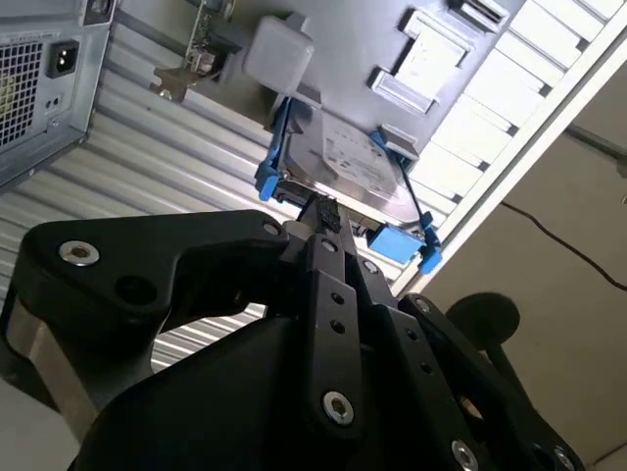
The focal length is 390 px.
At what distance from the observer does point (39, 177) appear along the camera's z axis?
36.7 cm

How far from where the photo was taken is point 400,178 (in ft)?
0.95

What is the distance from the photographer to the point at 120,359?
0.07 metres

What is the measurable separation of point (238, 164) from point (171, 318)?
0.29m

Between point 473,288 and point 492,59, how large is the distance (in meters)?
1.34

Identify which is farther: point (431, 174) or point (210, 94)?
point (431, 174)

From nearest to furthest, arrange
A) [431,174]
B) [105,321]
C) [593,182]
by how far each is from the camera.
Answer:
1. [105,321]
2. [431,174]
3. [593,182]

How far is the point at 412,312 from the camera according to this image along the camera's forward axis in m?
0.11

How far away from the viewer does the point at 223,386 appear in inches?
2.57

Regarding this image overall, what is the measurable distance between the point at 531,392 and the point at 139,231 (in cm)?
226.5

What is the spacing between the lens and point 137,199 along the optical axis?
0.38m

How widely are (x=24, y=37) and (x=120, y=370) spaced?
0.747 feet

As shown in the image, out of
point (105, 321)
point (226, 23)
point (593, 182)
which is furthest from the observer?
point (593, 182)

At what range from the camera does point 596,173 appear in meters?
1.26

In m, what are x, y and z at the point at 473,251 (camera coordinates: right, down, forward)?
(0.591, 0.062, 1.417)

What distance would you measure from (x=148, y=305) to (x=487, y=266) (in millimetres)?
1555

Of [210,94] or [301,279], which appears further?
[210,94]

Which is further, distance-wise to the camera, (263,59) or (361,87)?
(361,87)

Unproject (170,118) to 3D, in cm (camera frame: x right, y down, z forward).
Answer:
(-12.5, -10.3, 34.2)

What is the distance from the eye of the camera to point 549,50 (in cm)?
31.4

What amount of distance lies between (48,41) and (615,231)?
1.69 m

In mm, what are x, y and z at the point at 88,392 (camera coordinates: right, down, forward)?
(-35, 25, 60)

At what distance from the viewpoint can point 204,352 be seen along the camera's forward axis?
7.1 cm
